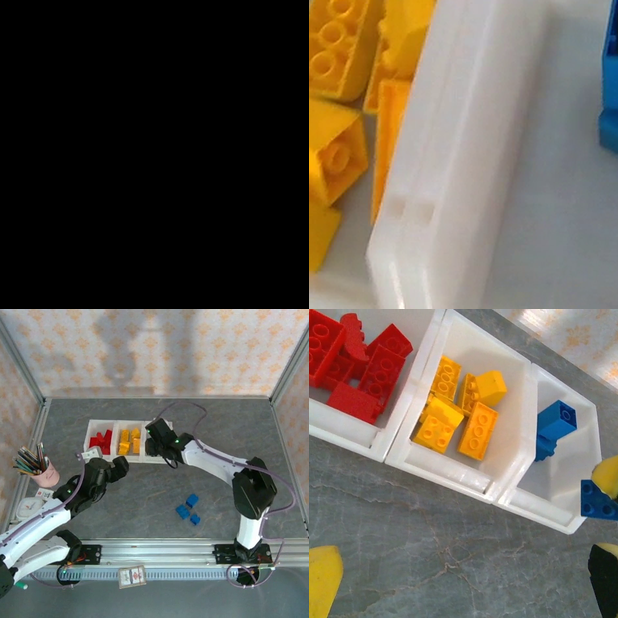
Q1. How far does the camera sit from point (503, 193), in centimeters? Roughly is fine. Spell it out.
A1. twenty-two centimetres

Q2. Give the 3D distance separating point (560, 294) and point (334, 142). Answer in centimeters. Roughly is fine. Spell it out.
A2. twelve centimetres

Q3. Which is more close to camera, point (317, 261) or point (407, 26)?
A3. point (407, 26)

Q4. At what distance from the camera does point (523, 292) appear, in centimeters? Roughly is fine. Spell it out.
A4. twenty-two centimetres

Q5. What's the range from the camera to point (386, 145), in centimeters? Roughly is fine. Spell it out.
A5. twenty-three centimetres

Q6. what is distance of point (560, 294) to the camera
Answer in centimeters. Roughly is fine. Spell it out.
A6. twenty-one centimetres

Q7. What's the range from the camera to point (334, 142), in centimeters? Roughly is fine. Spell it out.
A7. twenty-three centimetres

